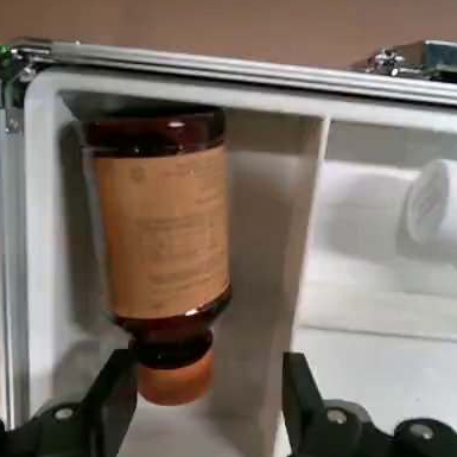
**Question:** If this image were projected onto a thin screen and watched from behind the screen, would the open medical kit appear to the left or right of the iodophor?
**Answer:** Right

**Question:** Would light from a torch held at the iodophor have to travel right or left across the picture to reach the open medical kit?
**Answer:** Left

